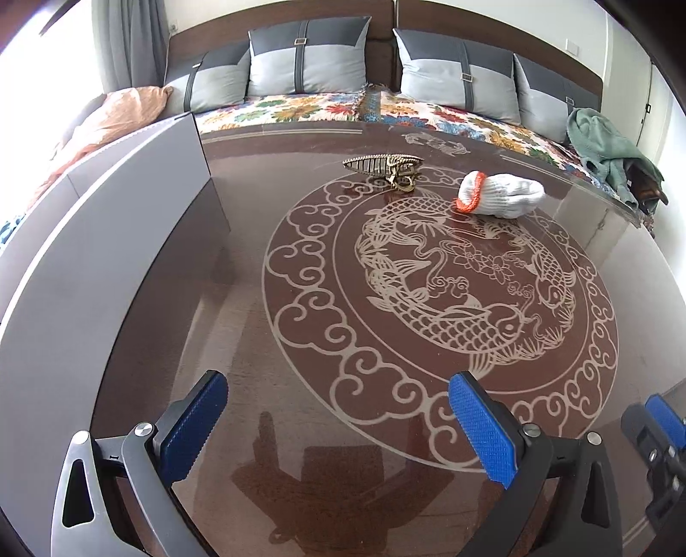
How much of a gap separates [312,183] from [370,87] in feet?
3.38

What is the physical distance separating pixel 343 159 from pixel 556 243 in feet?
0.95

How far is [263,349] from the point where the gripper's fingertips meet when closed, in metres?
0.06

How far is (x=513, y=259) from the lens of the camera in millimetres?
205

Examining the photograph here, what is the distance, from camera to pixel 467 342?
16.1 cm

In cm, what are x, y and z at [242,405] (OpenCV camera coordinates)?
(-5.6, 6.4, 14.1)

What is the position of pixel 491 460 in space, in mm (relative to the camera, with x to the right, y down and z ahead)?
(52, 55, 65)

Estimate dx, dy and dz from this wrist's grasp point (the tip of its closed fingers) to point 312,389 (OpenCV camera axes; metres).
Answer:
(-0.013, 0.018, 0.017)

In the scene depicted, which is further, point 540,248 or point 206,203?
point 206,203

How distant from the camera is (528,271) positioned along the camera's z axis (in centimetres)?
19.7

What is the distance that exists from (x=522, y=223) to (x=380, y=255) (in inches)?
7.41

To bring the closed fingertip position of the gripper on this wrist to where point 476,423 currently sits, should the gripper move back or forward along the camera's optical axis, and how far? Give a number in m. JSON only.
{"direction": "back", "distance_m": 0.049}

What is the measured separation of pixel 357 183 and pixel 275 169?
4.44 inches

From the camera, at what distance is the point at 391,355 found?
0.16 meters

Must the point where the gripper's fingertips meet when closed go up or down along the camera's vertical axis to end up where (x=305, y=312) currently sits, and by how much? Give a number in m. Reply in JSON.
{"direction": "up", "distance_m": 0.025}

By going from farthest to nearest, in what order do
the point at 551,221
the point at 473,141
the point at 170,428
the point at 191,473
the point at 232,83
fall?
the point at 232,83 → the point at 473,141 → the point at 551,221 → the point at 191,473 → the point at 170,428

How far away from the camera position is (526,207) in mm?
209

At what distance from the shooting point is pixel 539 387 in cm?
13.6

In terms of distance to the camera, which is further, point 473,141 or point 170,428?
point 473,141

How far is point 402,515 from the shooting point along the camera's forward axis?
0.10m

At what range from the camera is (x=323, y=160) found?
1.034 feet

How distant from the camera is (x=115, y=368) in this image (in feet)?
0.50

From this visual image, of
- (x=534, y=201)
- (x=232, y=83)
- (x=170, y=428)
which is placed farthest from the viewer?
(x=232, y=83)

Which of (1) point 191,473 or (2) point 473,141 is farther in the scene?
(2) point 473,141

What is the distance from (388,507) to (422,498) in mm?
19

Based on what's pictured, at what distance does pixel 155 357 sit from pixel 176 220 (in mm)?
165

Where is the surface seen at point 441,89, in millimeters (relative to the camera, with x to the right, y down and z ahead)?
(438, -861, 772)
